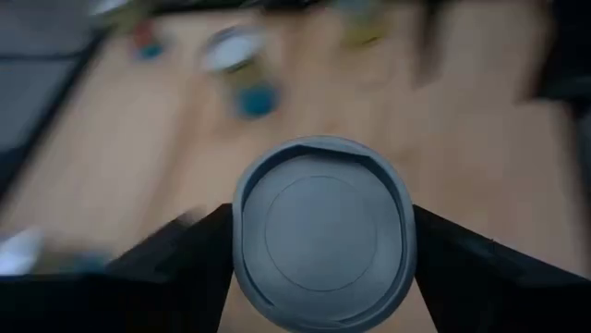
For alignment with the can seen at 235,60, would you move the gripper left or right?
Answer: left
gripper cam: up or down to line up with the can seen at 235,60?
Answer: up
How far forward, along the gripper's axis, is the can seen at 235,60 from the tips of the jaws? A rough figure will do.
Answer: 26 centimetres
